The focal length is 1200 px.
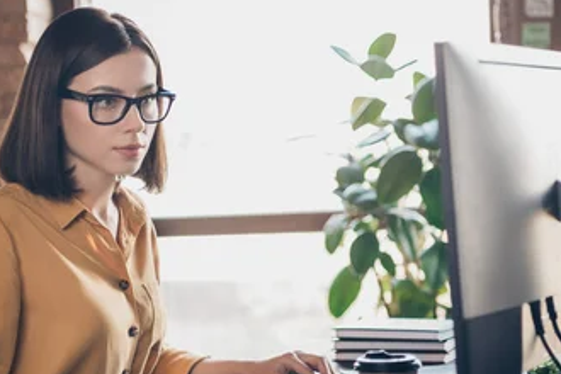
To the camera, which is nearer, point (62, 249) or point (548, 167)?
point (548, 167)

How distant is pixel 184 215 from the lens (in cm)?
441

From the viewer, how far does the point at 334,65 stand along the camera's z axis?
14.0 ft

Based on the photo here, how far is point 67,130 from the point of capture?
1.84 m

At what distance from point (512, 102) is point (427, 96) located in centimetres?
217

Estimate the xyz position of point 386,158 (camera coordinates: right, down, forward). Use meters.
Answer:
(0.30, -0.08, 3.41)

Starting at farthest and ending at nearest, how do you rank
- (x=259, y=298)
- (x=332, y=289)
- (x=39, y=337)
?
1. (x=259, y=298)
2. (x=332, y=289)
3. (x=39, y=337)

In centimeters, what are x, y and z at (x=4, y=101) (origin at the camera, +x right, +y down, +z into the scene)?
(-99, -31, 430)

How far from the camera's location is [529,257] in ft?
3.99

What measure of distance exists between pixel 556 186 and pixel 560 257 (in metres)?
0.08

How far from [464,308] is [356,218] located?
2.48 m

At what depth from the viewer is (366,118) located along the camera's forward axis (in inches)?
138

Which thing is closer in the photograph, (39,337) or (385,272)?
(39,337)

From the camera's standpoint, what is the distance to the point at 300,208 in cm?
428

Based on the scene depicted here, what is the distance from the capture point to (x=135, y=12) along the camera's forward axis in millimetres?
4550

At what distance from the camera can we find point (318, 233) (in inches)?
166

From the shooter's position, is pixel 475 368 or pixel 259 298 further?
pixel 259 298

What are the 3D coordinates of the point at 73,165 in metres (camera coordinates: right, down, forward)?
(-0.32, -0.03, 1.87)

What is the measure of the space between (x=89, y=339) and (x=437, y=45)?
33.1 inches

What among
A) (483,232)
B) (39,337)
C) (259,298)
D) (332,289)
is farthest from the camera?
(259,298)

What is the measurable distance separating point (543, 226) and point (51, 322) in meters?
0.79

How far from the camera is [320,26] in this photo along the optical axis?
14.1 ft

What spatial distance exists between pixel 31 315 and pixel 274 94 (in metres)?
2.70
